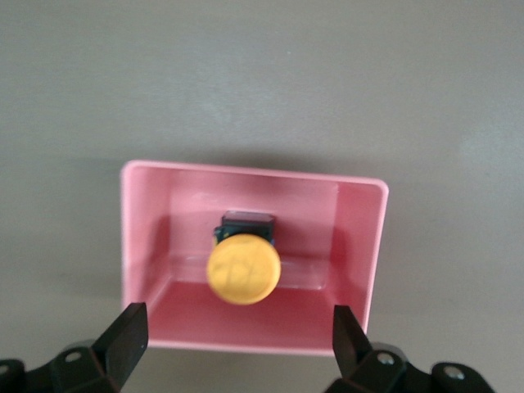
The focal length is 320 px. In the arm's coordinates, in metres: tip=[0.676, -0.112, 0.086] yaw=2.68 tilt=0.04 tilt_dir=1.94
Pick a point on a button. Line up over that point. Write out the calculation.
Button: pixel (243, 270)
Where the gripper would land: (243, 305)
Offset right in the image ≈ 0.001 m
Offset up in the image ≈ 0.021 m
Image right, in the arm's axes = (cos(yaw), sin(yaw)) = (cos(2.68), sin(2.68)) = (-0.895, 0.445)
Image up, in the arm's axes = (-sin(yaw), cos(yaw)) = (-0.445, -0.895)
Move = offset right × image right + offset up × image up = 0.001 × (-0.895, 0.445) + 0.021 × (-0.445, -0.895) = (-0.010, -0.018) m
Target = tip + move = (0.676, -0.112) + (-0.010, -0.018) = (0.666, -0.130) m
Length of the move = √((-0.010)² + (-0.018)²) = 0.021 m
Lined up before the move (within 0.02 m)? 0.021 ≥ 0.02, so no
